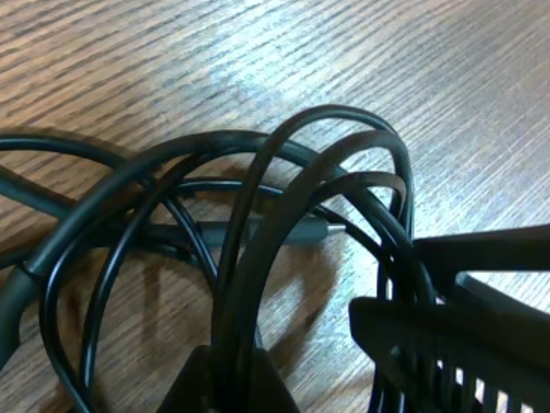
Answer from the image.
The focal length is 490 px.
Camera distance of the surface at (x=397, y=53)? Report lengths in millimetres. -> I'd estimate 170 millimetres.
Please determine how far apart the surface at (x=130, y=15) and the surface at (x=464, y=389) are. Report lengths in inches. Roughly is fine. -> Approximately 5 inches.
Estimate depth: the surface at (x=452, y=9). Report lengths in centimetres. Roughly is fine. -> That's 19 centimetres.
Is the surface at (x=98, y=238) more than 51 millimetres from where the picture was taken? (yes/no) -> Yes.
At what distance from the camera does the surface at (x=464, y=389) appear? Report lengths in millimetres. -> Roughly 114 millimetres from the viewpoint.
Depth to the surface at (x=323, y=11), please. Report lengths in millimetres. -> The surface at (x=323, y=11) sits about 149 millimetres away.
